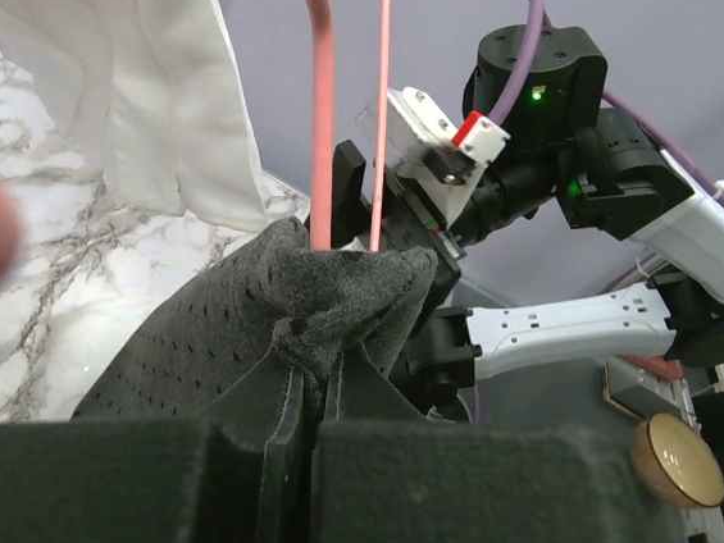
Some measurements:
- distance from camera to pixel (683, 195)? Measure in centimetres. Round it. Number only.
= 34
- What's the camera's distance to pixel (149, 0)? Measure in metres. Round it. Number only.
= 0.26
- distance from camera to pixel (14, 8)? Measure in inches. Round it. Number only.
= 13
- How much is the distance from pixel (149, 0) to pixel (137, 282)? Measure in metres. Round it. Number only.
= 0.36
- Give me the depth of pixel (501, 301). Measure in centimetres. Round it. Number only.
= 84
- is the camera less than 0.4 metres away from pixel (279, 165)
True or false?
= false
